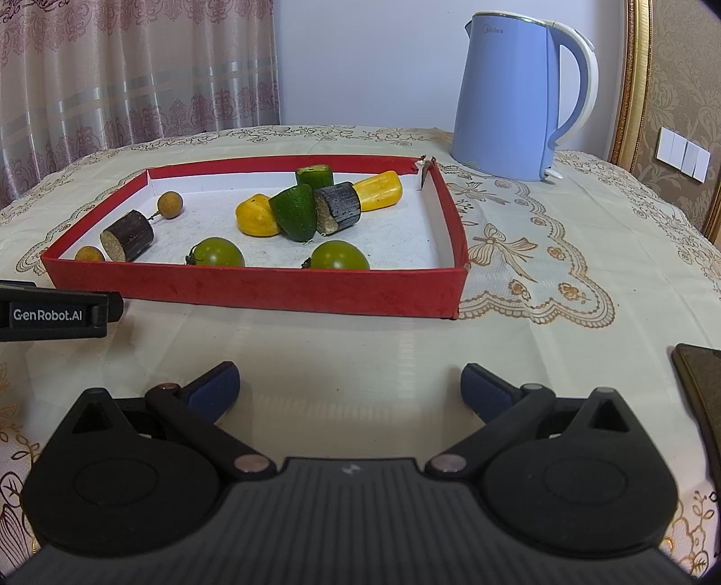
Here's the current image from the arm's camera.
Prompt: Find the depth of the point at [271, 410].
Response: 14.1 cm.

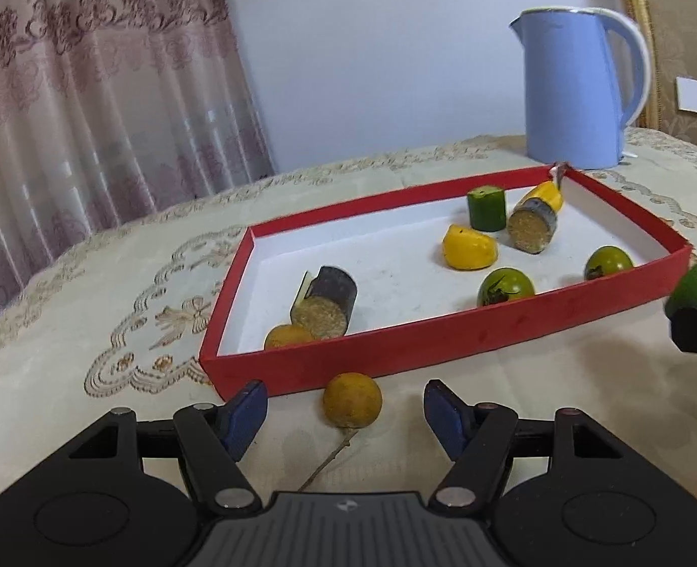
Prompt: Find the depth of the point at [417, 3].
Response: 93.8 cm.

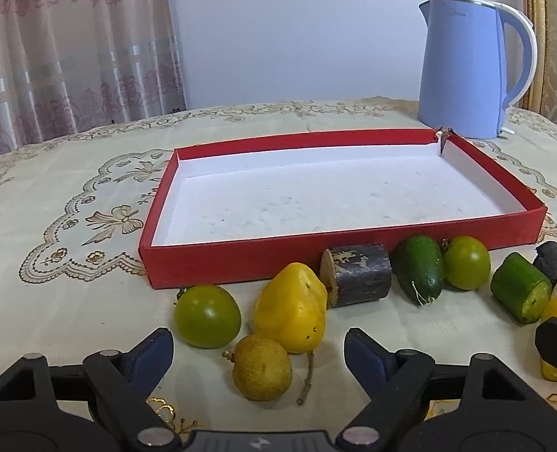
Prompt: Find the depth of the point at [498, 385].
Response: 7.5 cm.

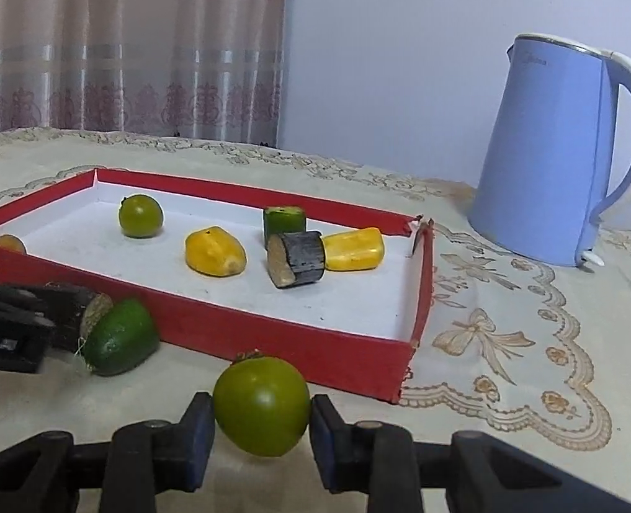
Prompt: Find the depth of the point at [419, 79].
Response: 119.4 cm.

